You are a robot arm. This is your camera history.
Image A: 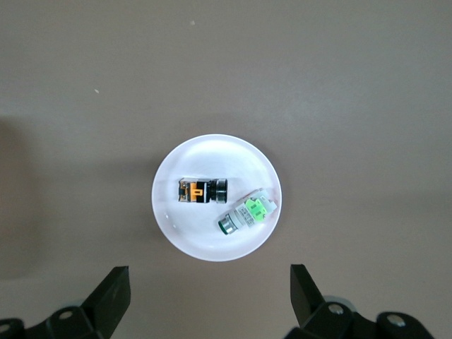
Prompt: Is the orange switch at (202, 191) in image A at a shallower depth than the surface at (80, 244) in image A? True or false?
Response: True.

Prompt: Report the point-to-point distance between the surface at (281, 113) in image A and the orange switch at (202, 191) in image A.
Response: It's about 6in.

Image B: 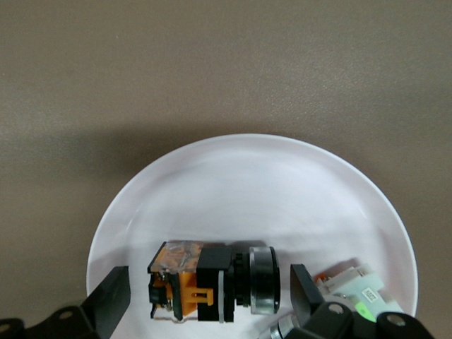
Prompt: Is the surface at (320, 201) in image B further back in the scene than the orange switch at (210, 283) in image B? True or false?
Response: True.

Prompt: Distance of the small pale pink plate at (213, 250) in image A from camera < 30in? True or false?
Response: True.

